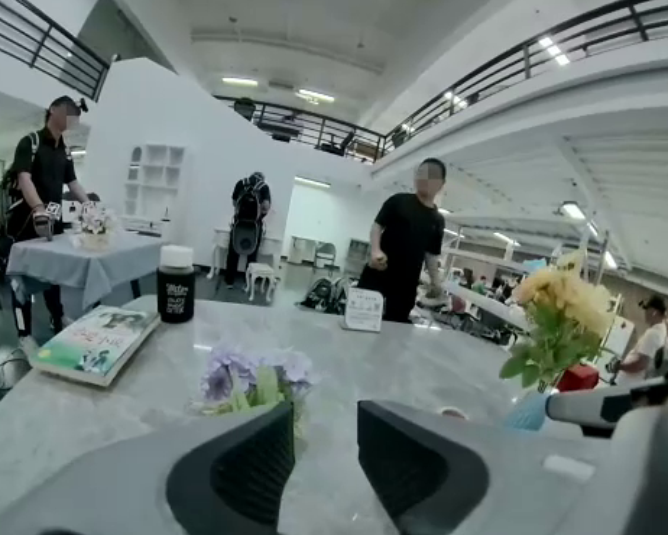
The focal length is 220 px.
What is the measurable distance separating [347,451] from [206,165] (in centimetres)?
376.2

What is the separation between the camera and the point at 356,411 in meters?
0.29

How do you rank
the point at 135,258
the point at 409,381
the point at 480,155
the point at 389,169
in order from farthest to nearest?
the point at 389,169 → the point at 480,155 → the point at 135,258 → the point at 409,381

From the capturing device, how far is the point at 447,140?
8.277 ft

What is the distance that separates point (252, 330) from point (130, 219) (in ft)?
11.60

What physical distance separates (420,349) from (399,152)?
13.019 feet

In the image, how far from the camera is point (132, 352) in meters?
0.25

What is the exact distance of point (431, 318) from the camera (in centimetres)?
239.6

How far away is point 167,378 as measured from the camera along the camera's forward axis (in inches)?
9.71

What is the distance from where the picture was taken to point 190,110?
8.739 feet

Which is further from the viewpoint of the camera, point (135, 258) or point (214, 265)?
point (214, 265)

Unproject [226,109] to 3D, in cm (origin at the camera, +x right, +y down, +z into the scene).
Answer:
(-166.0, -256.5, 291.1)

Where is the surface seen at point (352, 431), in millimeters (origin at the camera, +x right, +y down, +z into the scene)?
(26, 221, 247)

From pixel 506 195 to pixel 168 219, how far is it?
5789 mm

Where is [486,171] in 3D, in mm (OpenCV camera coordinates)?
(2390, -1568, 2986)

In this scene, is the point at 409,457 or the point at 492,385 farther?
the point at 492,385

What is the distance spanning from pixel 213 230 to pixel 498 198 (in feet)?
16.48

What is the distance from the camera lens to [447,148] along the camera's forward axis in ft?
8.33

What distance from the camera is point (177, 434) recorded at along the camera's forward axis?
5.6 cm

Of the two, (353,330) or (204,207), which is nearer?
(353,330)

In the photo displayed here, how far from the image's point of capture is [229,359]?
0.20 metres

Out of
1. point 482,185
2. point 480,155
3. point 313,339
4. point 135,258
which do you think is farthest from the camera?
point 482,185

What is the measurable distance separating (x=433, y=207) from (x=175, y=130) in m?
3.71
